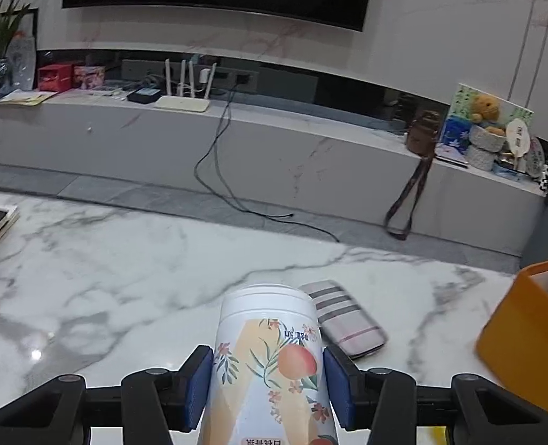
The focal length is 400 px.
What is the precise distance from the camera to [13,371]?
28.2 centimetres

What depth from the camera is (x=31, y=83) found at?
1510mm

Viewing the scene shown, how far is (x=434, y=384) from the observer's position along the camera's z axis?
0.352 metres

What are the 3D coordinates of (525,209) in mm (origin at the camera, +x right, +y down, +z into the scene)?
(1027, -77, 1391)

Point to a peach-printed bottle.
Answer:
(267, 373)

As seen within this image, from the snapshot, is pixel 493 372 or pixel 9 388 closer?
pixel 9 388

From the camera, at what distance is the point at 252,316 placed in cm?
13.6

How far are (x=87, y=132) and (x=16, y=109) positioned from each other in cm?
38.0

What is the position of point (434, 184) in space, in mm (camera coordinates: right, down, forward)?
(597, -152, 1397)

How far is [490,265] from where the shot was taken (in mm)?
1396

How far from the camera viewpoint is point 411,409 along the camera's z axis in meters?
0.076

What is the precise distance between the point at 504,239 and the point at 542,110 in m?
0.620

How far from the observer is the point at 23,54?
147.1 cm

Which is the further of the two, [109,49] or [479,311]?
[109,49]

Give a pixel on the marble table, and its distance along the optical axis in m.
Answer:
(99, 288), 0.400 m

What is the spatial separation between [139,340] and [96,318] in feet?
0.176

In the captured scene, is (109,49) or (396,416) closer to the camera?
(396,416)

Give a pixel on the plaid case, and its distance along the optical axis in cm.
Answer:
(345, 320), 39.0 cm

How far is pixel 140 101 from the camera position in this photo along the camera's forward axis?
1.416m

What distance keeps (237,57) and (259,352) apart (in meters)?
1.550
